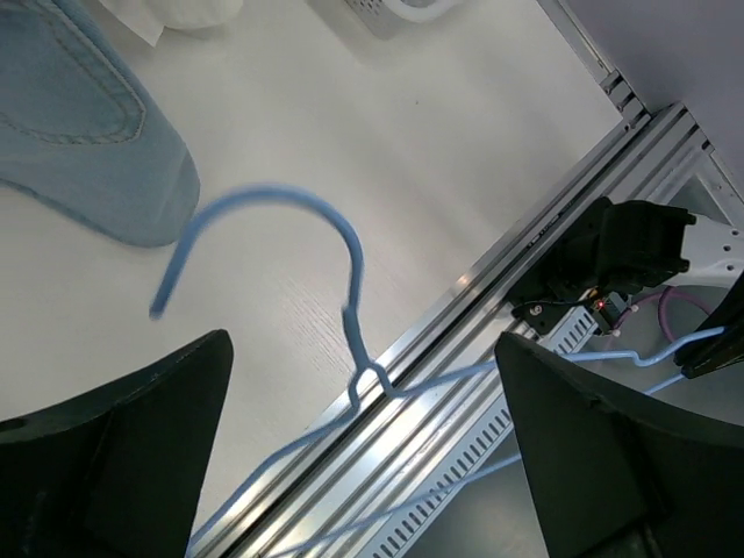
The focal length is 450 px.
<question>Is the gripper going to be short of the blue denim garment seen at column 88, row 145 even after moving 0.18 m in the direction it points? Reply YES or NO.</question>
<answer>NO</answer>
<question>Compute the lateral displacement of the blue denim garment from the center of the fingertips. Round it.</question>
<answer>Left: 0.16 m</answer>
